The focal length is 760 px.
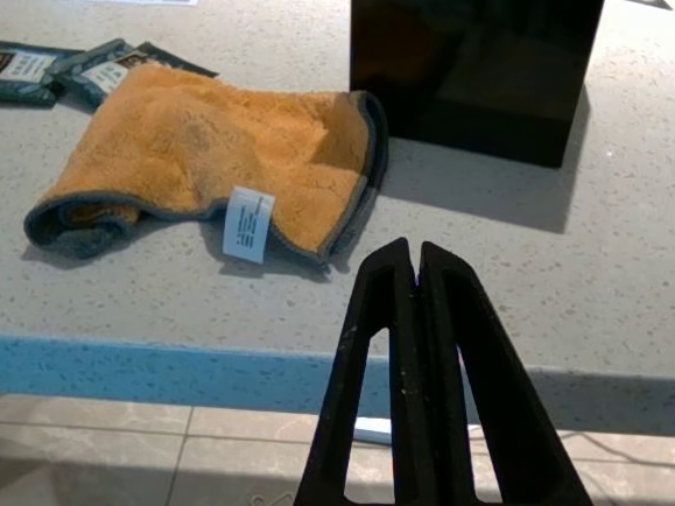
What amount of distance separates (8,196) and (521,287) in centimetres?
28.1

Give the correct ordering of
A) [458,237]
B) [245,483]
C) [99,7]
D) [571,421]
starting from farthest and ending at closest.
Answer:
1. [245,483]
2. [99,7]
3. [458,237]
4. [571,421]

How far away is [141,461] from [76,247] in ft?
3.462

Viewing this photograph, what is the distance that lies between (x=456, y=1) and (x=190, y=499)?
1080mm

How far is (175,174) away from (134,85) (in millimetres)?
77

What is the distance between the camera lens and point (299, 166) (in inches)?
17.40

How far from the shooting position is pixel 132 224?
1.270 ft

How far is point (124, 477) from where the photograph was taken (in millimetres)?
1314

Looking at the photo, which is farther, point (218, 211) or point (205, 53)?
point (205, 53)

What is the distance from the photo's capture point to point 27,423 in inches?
54.99

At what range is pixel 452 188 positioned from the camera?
1.449 ft

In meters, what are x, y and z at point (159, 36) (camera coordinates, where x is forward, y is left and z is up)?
(0.593, 0.137, 0.165)

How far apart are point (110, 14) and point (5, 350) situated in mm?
364

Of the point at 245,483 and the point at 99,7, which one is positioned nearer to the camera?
the point at 99,7

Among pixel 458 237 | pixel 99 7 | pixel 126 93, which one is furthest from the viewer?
pixel 99 7

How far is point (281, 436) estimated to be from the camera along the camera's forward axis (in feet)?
4.502

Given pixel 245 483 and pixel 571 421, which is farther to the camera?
pixel 245 483

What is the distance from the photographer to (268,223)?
364mm

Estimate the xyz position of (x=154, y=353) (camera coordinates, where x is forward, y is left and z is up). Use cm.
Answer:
(33.8, 8.2, -4.6)

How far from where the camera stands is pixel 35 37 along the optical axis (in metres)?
0.587

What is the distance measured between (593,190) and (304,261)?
0.181 m

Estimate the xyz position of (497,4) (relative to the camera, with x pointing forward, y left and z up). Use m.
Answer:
(0.413, -0.086, 0.133)

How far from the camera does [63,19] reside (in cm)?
61.5
